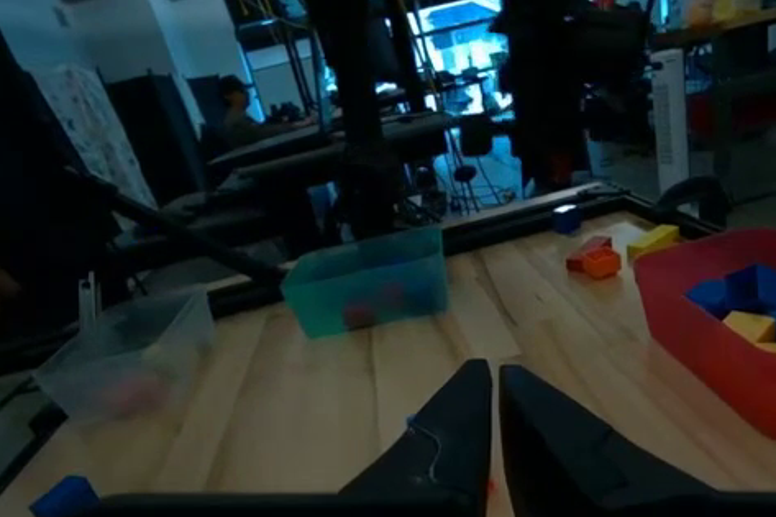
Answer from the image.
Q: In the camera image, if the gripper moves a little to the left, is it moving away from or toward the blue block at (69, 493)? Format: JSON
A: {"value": "toward"}
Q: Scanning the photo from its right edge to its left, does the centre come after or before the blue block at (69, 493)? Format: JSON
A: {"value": "before"}
